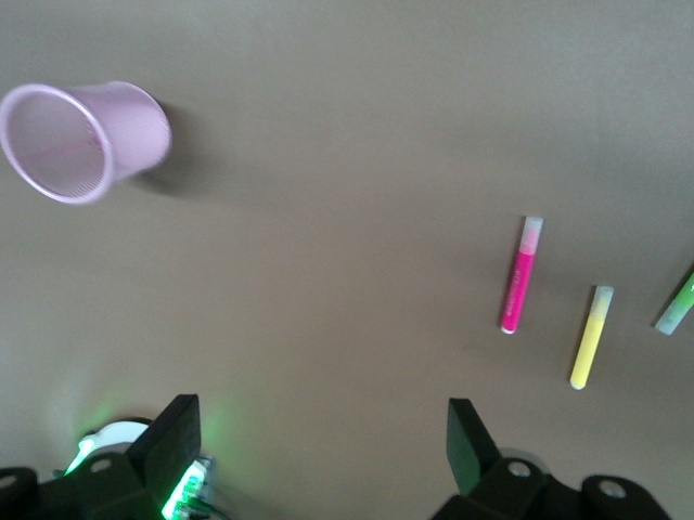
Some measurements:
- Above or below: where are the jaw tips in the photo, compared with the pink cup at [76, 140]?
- In the photo, the jaw tips are below the pink cup at [76, 140].
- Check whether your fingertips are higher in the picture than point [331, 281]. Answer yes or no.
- No.
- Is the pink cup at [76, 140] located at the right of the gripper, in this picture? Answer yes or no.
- No.
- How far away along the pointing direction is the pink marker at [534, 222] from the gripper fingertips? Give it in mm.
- The pink marker at [534, 222] is 243mm ahead.
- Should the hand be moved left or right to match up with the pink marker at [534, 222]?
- Right, judging by the image.
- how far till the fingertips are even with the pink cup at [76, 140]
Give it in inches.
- I'd say 9.4in.
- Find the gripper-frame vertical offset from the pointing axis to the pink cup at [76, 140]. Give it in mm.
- You'd move 158mm up.
